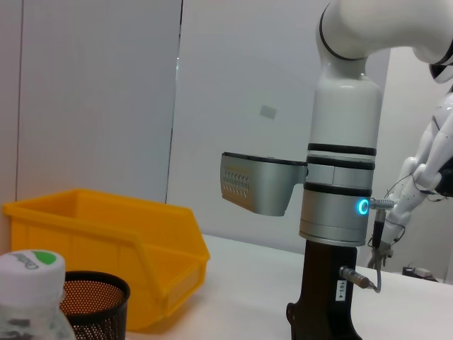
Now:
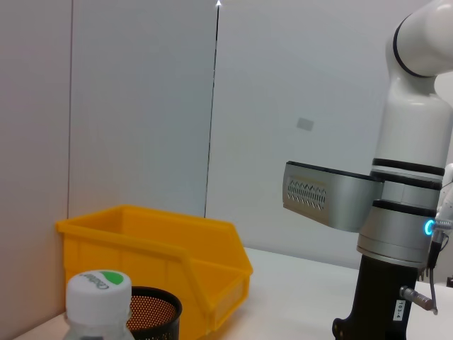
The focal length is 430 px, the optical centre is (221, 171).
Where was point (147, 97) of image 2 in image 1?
[105, 77]
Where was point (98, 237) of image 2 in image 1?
[47, 220]
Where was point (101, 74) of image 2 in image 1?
[55, 50]
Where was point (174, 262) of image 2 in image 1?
[127, 247]
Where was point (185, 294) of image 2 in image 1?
[138, 279]
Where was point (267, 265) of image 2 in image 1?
[226, 252]
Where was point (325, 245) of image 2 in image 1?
[285, 233]
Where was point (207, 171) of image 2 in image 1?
[169, 157]
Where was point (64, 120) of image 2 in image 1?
[13, 96]
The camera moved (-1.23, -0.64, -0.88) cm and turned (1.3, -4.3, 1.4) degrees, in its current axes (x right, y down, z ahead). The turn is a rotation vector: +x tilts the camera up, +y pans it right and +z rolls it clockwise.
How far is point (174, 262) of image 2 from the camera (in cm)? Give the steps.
Same point in image 1: (127, 247)
Lens distortion: small
Without the rotation = (127, 247) rotated by (-1.3, 4.3, -1.4) degrees = (162, 258)
Parallax in x = 162 - 174 = -12 px
Pixels from centre = 162 - 221 = -59 px
Depth = (focal length * move right - pixels from centre * move ahead) / parallax = (430 * (-1.23) - (-59) * (-0.88)) / (-12) = (-528.9 - 51.92) / (-12) = -580.82 / (-12) = 48.4 cm
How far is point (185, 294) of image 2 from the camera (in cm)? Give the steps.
Same point in image 1: (138, 279)
Lens distortion: small
Without the rotation = (138, 279) rotated by (-1.3, 4.3, -1.4) degrees = (173, 290)
Parallax in x = 173 - 185 = -12 px
Pixels from centre = 173 - 221 = -48 px
Depth = (focal length * move right - pixels from centre * move ahead) / parallax = (430 * (-1.23) - (-48) * (-0.88)) / (-12) = (-528.9 - 42.24) / (-12) = -571.14 / (-12) = 47.6 cm
